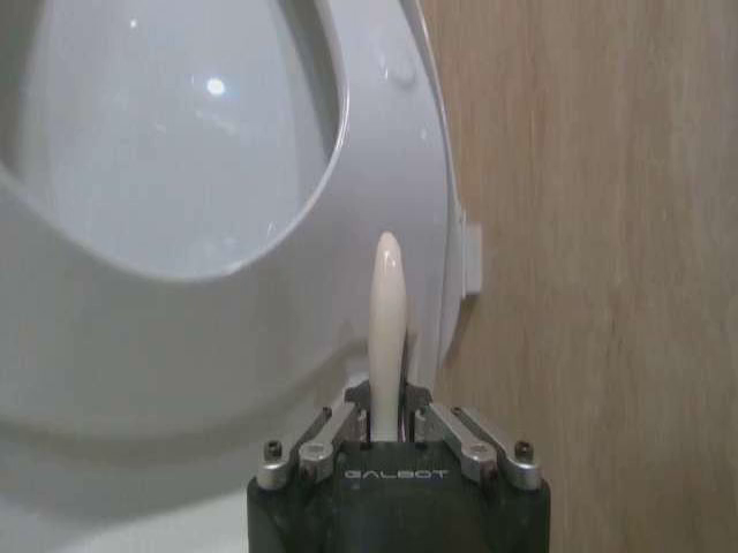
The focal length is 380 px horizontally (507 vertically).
Please determine how far apart point (x=394, y=153) and the toilet brush at (x=386, y=330) are.
A) 127 millimetres
B) 182 millimetres
Answer: A
How far away does the toilet brush at (x=386, y=330) sit from the point where this was shot?
A) 173 millimetres
B) 81 millimetres
C) 55 millimetres
D) 118 millimetres
Answer: A
Which sits closer to the camera, point (x=24, y=285) or point (x=394, y=153), in this frame?
A) point (x=24, y=285)
B) point (x=394, y=153)
Answer: A
